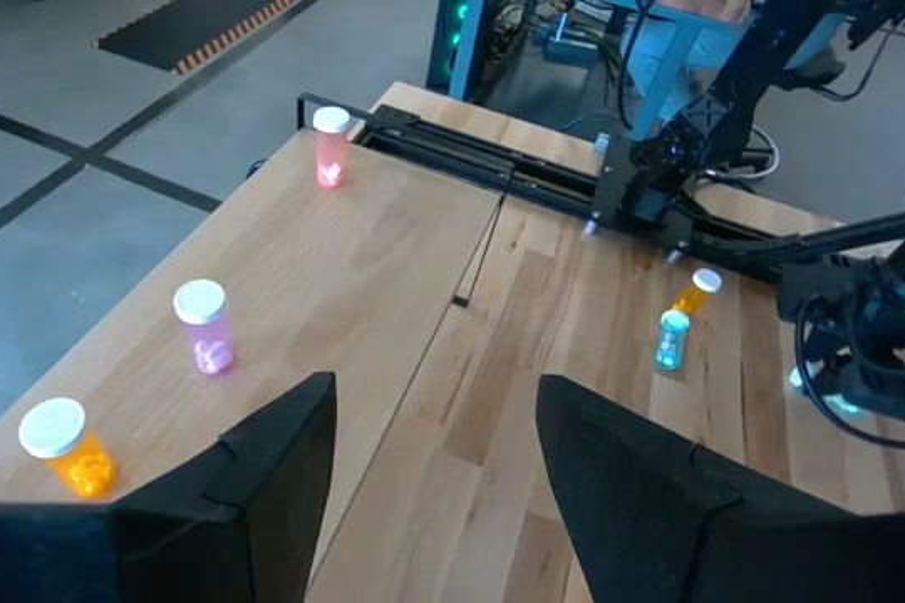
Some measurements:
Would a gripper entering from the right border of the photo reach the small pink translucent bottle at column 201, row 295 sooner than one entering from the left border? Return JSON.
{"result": "no"}
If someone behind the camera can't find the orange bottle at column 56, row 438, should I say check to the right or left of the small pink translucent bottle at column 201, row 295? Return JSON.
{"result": "left"}
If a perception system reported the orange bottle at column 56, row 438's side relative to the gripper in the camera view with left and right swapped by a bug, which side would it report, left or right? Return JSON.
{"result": "right"}
